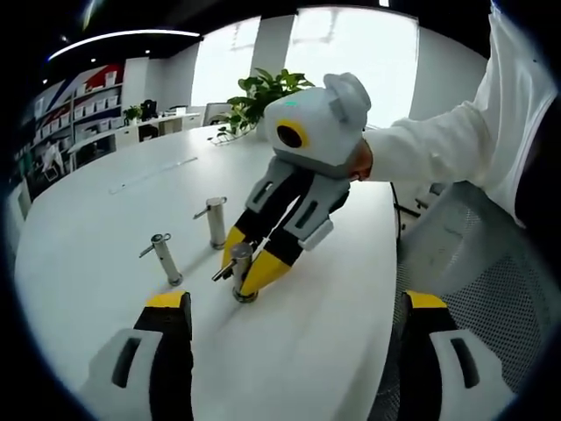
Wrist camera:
Q: Measure how much further back the plant located at (264, 88) is relative to point (414, 224). In m, please. Digits only.
A: 0.416
Q: Measure how much further back point (311, 58) is relative to the clamped pin located at (241, 273). In m, please. Digits only.
A: 1.725
Q: Measure how much further back point (175, 81) is relative to point (191, 345). In m, please. Digits only.
A: 2.871
Q: Measure how much further back point (188, 77) is relative to point (390, 266). In m, please. Digits only.
A: 2.594
Q: If you stretched a string from the clamped pin located at (241, 273) straight to the plant located at (264, 88), how long would it be in m? Digits only.
A: 0.839
Q: For this image, determine the depth of point (211, 313). In m, please. Digits only.
A: 0.150
Q: Report the point-to-point distance between point (188, 77) and point (191, 345). In m, please. Digits only.
A: 4.763
Q: how far is it point (390, 266) to point (175, 81)
In m, please. Digits only.
A: 5.292
